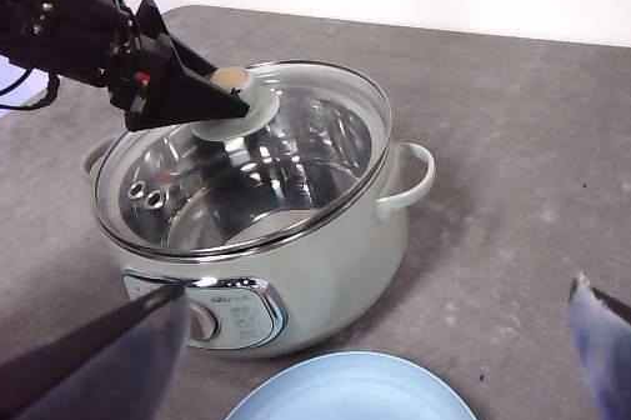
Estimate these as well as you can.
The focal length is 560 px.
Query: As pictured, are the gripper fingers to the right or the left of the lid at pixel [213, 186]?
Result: right
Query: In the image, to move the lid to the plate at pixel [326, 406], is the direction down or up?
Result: down
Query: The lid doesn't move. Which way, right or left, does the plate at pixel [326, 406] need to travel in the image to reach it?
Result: left
